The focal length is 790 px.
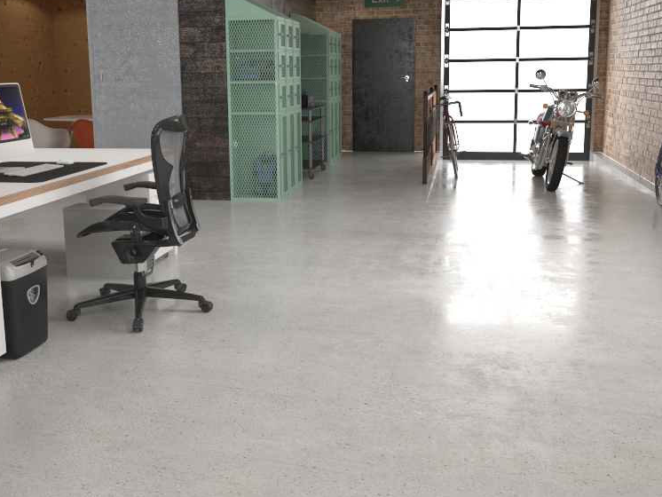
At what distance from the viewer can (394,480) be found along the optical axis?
2.59m

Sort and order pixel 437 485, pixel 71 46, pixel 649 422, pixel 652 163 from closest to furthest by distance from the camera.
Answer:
pixel 437 485, pixel 649 422, pixel 652 163, pixel 71 46

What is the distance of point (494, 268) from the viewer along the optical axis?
526 cm

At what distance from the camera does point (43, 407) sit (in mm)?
3124

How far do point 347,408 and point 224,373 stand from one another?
0.65m

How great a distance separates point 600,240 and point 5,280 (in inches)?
171

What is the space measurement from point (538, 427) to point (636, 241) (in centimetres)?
349

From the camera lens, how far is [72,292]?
4735 mm

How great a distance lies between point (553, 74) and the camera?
12.1 meters

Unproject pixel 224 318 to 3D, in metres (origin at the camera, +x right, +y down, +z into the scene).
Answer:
(-0.57, 0.37, 4.24)

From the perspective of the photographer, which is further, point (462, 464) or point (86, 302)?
point (86, 302)

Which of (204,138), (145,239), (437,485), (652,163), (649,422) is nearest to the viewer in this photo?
(437,485)

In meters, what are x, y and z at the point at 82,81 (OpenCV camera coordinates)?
(-4.28, -2.88, 13.28)

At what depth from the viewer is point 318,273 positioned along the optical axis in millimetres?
5142

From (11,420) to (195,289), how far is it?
1.86 meters

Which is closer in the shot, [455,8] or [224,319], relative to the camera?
[224,319]

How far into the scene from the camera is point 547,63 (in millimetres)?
12033

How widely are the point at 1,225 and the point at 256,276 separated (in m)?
2.99

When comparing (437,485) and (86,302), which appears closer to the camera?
(437,485)

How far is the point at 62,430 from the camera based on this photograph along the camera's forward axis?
9.60 ft

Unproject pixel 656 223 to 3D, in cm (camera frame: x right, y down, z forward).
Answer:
(273, -22, 672)

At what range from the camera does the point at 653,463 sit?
106 inches

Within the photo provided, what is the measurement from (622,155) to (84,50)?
877cm
